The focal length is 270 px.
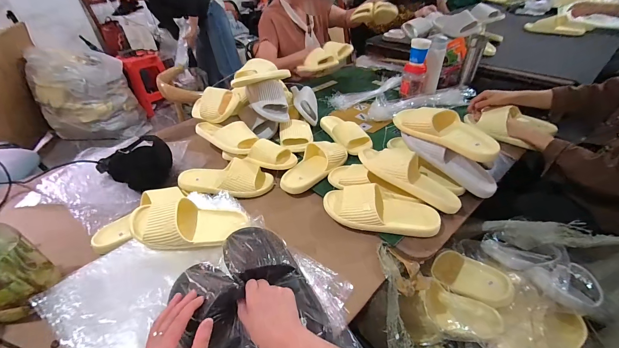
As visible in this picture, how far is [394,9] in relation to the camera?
1.22 metres

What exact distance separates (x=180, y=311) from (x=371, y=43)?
4.933 feet

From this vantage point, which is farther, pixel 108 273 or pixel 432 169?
pixel 432 169

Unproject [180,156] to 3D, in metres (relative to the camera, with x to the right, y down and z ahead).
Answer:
(-0.417, -0.057, 0.877)

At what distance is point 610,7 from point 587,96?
3.312ft

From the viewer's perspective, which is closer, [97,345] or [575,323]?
[97,345]

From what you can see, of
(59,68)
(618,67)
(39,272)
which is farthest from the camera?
(59,68)

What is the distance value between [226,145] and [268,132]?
175mm

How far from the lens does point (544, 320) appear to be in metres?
0.56

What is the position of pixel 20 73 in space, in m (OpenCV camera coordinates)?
(-2.048, -0.711, 1.925)

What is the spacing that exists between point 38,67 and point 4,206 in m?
1.77

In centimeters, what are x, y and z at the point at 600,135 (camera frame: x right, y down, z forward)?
(100.0, -13.3, 93.4)

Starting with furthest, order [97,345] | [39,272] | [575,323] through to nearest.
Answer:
[575,323]
[39,272]
[97,345]

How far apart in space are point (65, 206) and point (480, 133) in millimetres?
1070

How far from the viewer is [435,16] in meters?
1.62

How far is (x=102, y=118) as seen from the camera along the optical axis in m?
2.11

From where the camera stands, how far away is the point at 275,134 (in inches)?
36.28

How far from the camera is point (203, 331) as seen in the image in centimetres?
37.6

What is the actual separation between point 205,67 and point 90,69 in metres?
0.80

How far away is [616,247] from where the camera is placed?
2.005 feet

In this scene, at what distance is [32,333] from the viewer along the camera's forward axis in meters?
0.47

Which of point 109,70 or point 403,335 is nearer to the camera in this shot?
point 403,335

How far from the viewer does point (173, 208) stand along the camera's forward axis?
1.829 feet
